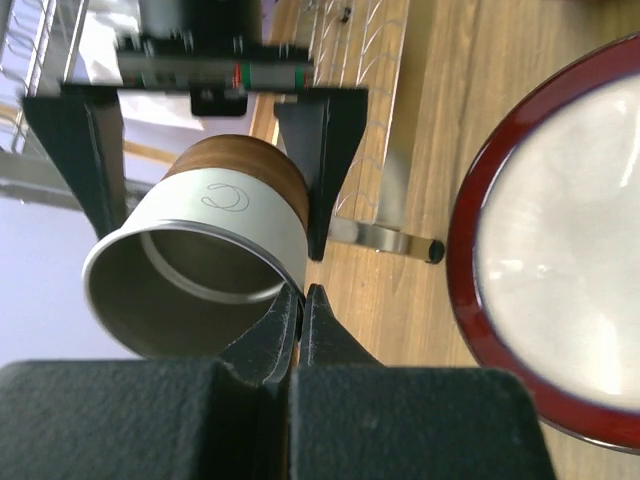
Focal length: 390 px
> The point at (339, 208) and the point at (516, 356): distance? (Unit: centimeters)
33.8cm
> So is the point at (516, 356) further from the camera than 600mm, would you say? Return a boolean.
false
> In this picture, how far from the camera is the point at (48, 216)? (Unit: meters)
0.653m
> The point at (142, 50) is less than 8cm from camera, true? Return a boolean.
false
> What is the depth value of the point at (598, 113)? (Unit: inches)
8.6in
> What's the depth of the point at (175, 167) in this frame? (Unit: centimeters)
15.2cm
